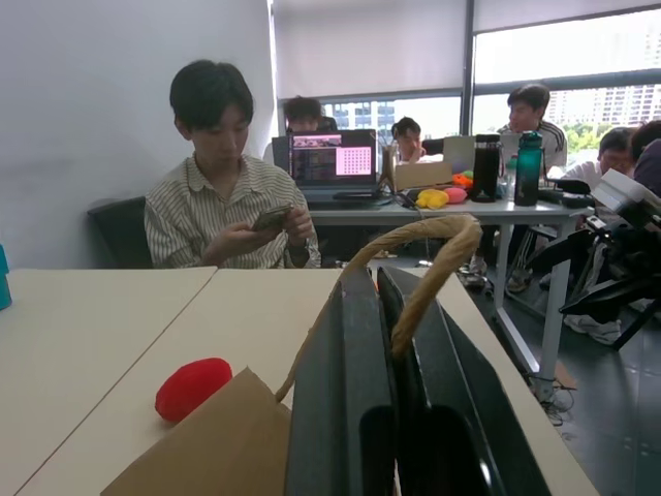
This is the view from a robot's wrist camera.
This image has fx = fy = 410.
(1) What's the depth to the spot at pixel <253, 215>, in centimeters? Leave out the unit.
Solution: 114
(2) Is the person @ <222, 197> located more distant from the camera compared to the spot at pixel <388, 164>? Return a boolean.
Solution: false
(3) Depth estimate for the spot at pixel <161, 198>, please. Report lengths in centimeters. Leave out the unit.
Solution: 106
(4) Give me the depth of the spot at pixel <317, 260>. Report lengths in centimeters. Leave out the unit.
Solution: 119
